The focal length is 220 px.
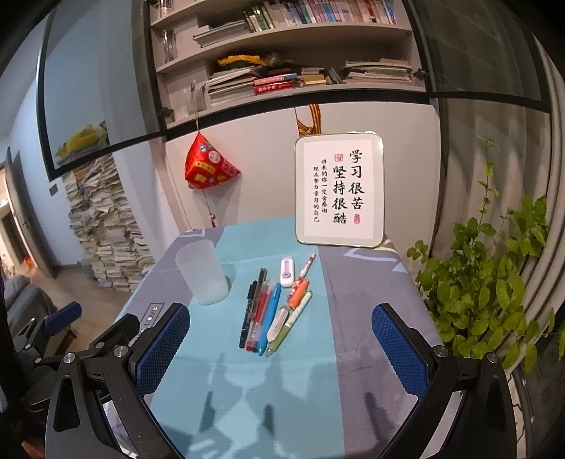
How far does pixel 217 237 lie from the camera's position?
0.59 m

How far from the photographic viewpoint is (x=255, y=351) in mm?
270

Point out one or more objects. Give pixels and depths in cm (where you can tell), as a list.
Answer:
- frosted plastic cup (203,273): 33.6 cm
- framed calligraphy sign (339,193): 43.3 cm
- white correction tape (287,270): 39.3 cm
- orange marker (298,292): 34.5 cm
- green plant (487,282)

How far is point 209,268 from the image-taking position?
0.34m

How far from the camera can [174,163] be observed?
29.63 inches

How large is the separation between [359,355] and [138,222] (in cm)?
99.4

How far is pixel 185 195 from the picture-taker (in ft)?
2.71

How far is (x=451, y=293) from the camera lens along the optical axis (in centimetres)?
39.5

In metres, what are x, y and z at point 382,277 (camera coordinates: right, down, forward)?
(0.177, 0.063, 0.345)

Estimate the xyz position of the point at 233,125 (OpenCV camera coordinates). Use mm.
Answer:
(-164, -399, 667)

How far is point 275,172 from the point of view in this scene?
74.6 centimetres

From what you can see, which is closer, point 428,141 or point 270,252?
point 270,252

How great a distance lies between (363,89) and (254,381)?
32.88 inches

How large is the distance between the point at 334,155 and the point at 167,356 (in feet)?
1.48

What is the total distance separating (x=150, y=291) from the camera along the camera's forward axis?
418 millimetres

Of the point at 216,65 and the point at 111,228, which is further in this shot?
the point at 111,228

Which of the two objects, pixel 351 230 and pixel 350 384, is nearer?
pixel 350 384

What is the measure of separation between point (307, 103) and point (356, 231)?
1.600 ft
